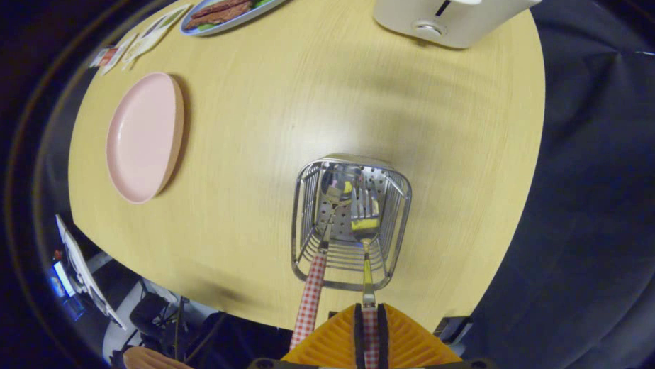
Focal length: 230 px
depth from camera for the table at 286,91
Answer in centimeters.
About 24.0 centimetres.
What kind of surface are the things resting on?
They are resting on a light, wood-grained table with rounded edges.
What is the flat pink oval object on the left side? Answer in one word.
Plate
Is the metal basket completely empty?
No, there is cutlery in it.
